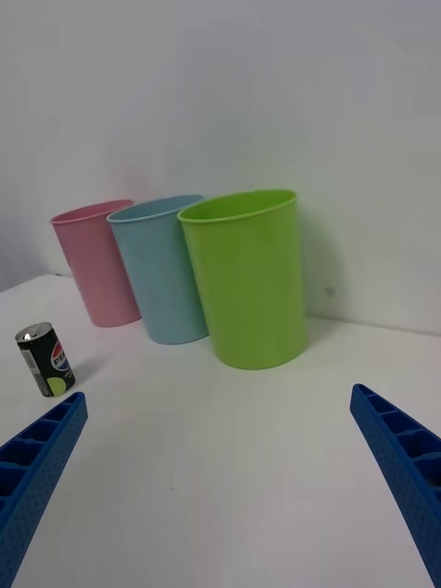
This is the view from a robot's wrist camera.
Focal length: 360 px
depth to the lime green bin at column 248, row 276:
45.0 cm.
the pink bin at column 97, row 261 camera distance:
65.9 cm.
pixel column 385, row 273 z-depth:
51.3 cm.
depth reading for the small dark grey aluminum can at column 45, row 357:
51.8 cm.
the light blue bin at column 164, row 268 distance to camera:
55.3 cm.
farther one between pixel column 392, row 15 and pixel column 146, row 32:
Pixel column 146, row 32.
